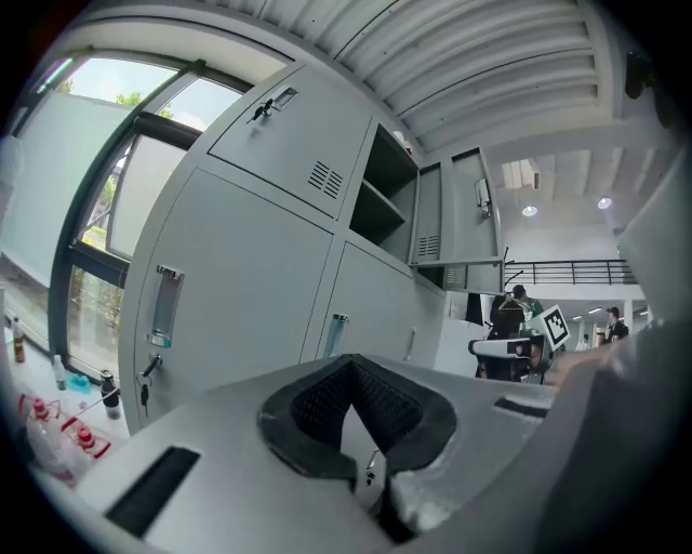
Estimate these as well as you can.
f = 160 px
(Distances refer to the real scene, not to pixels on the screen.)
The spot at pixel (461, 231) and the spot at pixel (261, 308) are 497 millimetres apart.
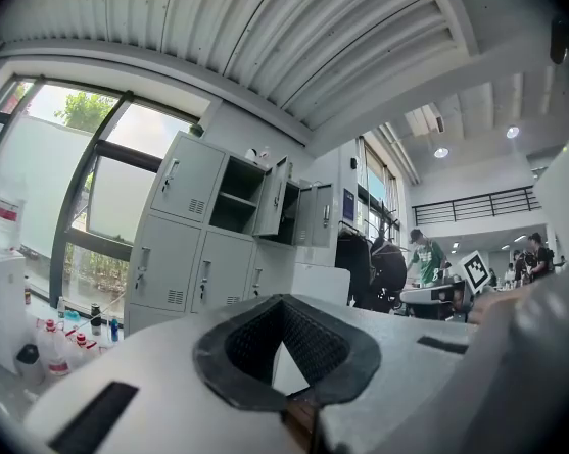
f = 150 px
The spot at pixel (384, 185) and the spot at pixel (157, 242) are 5477 millimetres apart.
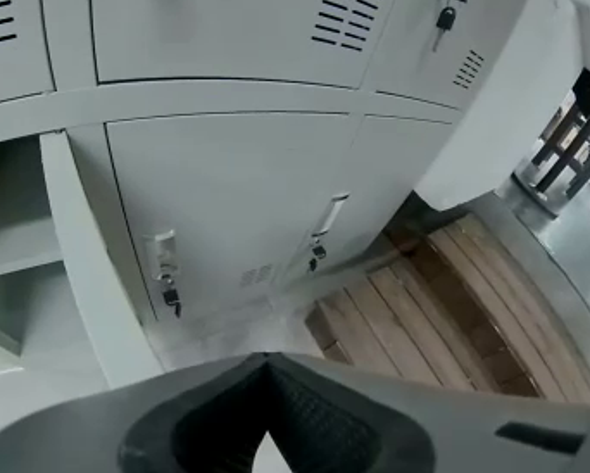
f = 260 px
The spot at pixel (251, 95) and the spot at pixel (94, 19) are 140 millimetres apart.
